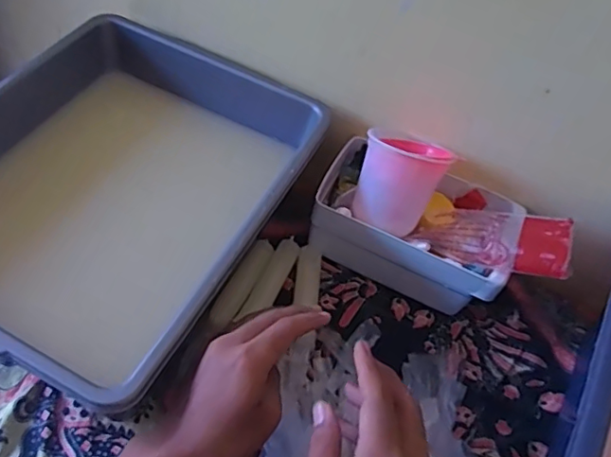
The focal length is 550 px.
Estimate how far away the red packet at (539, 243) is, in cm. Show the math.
Edges: (547, 217), (540, 277)
Physical size ≈ 5.4 cm
Size in pixels = sqrt((547 - 540)^2 + (277 - 217)^2) = 60 px
Distance = focal length * physical size / size in pixels = 550 * 5.4 / 60 = 49.5 cm
